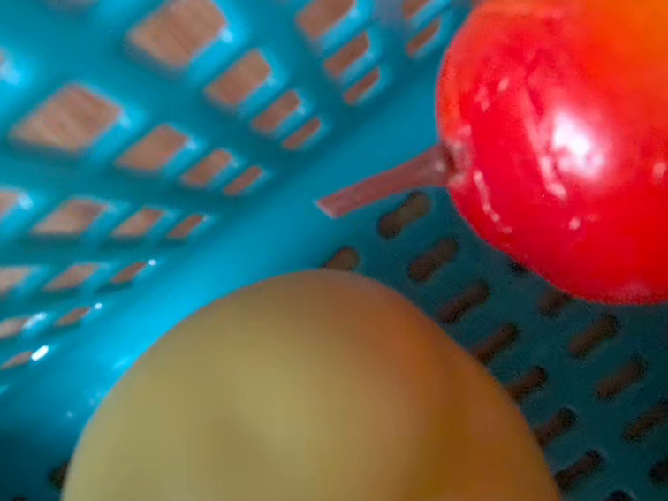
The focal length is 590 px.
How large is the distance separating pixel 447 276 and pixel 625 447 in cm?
4.4

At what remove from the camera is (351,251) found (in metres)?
0.106

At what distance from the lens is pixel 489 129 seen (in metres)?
0.066

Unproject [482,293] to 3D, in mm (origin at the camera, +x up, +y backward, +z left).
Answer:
(-7, -107, -27)

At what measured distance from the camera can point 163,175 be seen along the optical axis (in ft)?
0.214

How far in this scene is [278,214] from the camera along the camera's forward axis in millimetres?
103

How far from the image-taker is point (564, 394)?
108 mm

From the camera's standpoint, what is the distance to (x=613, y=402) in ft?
0.353

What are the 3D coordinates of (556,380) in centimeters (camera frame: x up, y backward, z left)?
(-2.1, -10.7, -4.0)

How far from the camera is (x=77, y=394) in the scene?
110mm

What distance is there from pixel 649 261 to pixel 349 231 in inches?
2.02

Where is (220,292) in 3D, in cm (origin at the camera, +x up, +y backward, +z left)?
(-0.7, -10.6, 2.0)

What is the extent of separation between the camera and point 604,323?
10.6 centimetres

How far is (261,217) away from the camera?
103 millimetres

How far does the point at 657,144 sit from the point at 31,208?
58mm

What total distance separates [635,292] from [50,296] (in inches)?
2.76

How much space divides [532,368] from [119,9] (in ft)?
0.306
